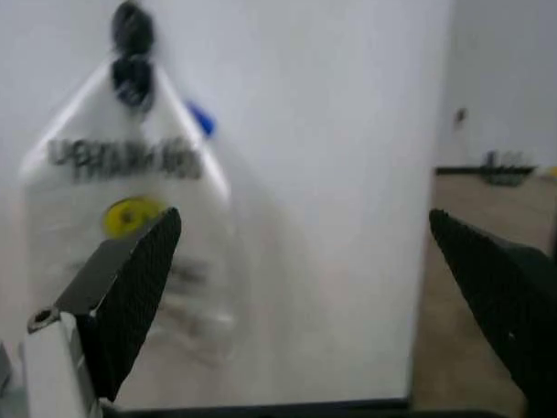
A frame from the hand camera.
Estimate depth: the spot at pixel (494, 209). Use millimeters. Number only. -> 1945
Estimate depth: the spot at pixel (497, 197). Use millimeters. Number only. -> 2180
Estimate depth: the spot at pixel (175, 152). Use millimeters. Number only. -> 446
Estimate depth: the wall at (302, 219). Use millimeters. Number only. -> 536
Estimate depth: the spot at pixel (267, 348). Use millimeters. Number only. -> 585
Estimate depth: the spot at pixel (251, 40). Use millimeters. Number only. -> 470
